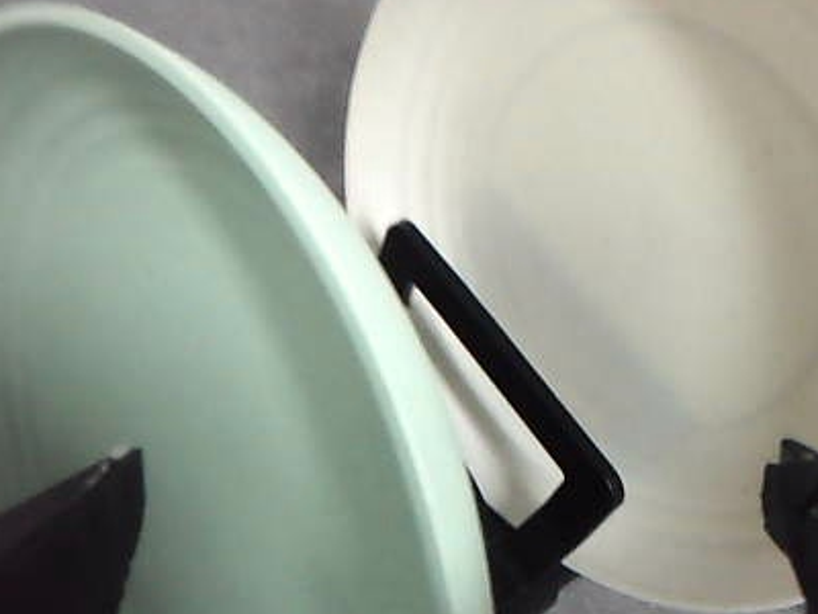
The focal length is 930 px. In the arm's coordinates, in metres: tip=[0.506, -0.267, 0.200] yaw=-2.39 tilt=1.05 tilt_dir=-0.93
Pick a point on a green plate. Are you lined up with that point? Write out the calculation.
Green plate: at (140, 389)
Where the gripper would land, going straight down: (458, 480)
Error right in the image ≈ -0.061 m
Error up in the image ≈ 0.054 m
Image right, in the arm's axes = (cos(yaw), sin(yaw)) = (cos(-2.39), sin(-2.39)) = (-0.731, -0.683)
Image up, in the arm's axes = (-sin(yaw), cos(yaw)) = (0.683, -0.731)
Move = error right × image right + error up × image up = -0.061 × (-0.731, -0.683) + 0.054 × (0.683, -0.731) = (0.081, 0.002) m
Goal = tip + move = (0.506, -0.267) + (0.081, 0.002) = (0.587, -0.265) m
Distance to move = √(0.081² + 0.002²) = 0.081 m
Lined up (within 0.02 m)? 0.081 ≥ 0.02, so no
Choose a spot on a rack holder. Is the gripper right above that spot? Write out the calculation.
Rack holder: at (510, 389)
Where the gripper would land, going straight down: (458, 480)
Error right in the image ≈ 0.036 m
Error up in the image ≈ 0.088 m
Image right, in the arm's axes = (cos(yaw), sin(yaw)) = (cos(-2.39), sin(-2.39)) = (-0.731, -0.683)
Image up, in the arm's axes = (-sin(yaw), cos(yaw)) = (0.683, -0.731)
Move = error right × image right + error up × image up = 0.036 × (-0.731, -0.683) + 0.088 × (0.683, -0.731) = (0.034, -0.089) m
Goal = tip + move = (0.506, -0.267) + (0.034, -0.089) = (0.540, -0.356) m
Distance to move = √(0.034² + (-0.089)²) = 0.095 m
Lined up (within 0.02 m)? 0.095 ≥ 0.02, so no
